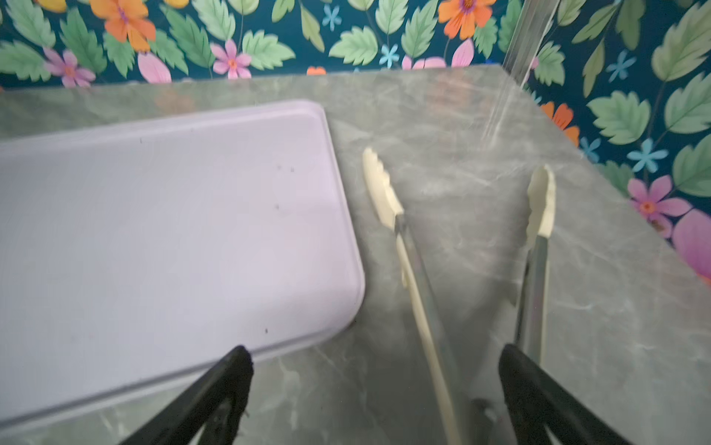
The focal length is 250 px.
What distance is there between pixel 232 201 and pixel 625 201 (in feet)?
1.162

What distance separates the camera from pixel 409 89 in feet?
1.169

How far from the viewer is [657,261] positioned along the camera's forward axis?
0.189 m

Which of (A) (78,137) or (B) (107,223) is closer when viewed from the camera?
(B) (107,223)

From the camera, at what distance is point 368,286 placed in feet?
0.581

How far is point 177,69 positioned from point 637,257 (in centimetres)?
61.0

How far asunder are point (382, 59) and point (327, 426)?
1.478 feet

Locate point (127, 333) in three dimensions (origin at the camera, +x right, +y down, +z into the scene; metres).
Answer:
(-0.153, 0.070, 0.156)

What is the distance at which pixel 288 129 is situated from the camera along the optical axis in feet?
0.949

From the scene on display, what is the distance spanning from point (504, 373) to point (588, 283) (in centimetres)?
14.6

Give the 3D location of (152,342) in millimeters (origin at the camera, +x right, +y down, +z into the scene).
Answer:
(-135, 74, 153)

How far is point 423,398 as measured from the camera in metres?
0.138

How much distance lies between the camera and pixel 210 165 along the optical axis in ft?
0.825

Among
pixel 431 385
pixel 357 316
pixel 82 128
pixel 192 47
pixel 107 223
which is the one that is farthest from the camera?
pixel 192 47

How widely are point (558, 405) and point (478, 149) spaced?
0.249 m

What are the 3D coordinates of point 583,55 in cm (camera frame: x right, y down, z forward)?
(27.5, -19.6, 32.5)

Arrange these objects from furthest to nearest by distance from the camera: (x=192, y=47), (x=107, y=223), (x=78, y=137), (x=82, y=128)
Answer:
(x=192, y=47) → (x=82, y=128) → (x=78, y=137) → (x=107, y=223)

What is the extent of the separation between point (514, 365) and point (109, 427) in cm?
19.9

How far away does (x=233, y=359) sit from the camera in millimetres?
81

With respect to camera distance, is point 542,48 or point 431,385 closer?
point 431,385

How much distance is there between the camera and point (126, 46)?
0.372 metres

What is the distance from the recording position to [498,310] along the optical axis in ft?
0.548
